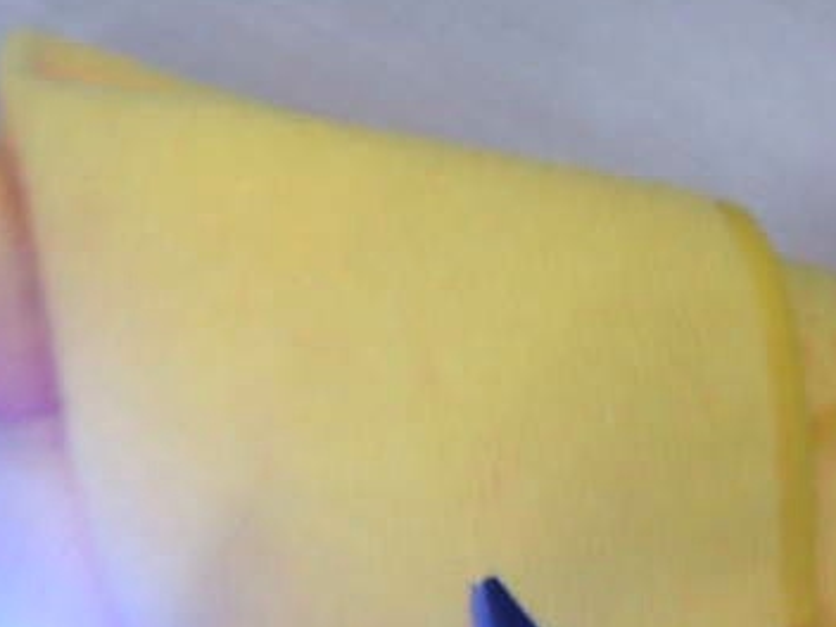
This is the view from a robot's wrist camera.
lateral move to align with the rag at column 416, row 393 - 1.2 in to the right
the rag at column 416, row 393 camera range - 7.7 in
